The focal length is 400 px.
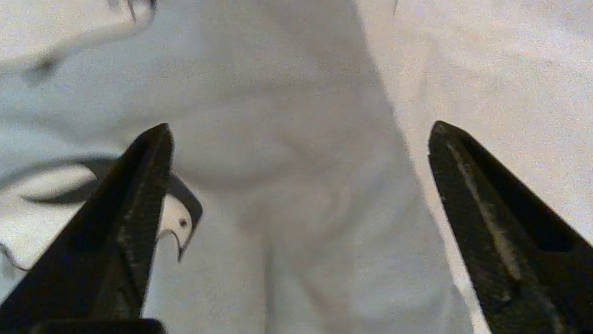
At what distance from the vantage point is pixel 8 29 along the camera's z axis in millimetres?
206

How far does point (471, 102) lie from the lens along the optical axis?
0.440 meters

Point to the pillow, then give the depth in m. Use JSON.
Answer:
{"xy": [246, 110], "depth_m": 0.206}

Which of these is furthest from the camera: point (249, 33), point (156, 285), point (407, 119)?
point (407, 119)

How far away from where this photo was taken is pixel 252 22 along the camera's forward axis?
0.219m

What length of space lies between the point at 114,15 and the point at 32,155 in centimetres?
8.4

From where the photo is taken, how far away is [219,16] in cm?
21.0

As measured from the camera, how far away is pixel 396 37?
1.419ft

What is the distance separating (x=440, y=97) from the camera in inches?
17.05

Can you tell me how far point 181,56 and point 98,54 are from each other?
0.144 ft

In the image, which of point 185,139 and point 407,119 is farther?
point 407,119

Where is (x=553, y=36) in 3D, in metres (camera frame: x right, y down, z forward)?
(0.287, -0.147, 0.455)

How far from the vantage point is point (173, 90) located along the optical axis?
0.641 ft

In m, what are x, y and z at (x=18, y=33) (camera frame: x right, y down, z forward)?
(-0.151, -0.073, 0.205)

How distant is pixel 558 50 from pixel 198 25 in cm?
44.0

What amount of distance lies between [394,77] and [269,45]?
0.773ft

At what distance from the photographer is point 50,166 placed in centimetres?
19.4

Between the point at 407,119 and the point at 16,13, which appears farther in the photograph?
the point at 407,119
